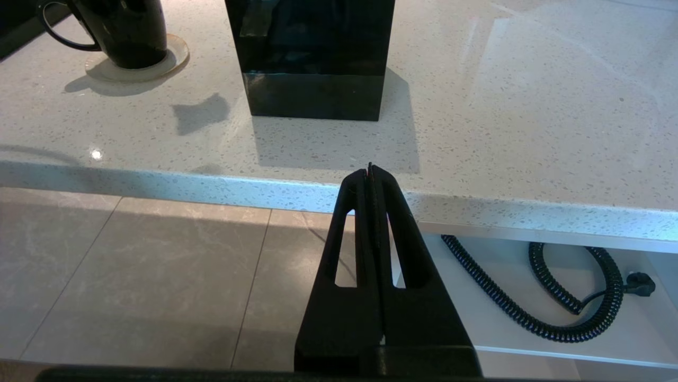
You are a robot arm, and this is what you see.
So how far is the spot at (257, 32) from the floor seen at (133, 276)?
116.9 centimetres
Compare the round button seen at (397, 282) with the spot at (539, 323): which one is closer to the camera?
Not in frame
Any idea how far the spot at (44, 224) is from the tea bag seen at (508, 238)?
Not in this picture
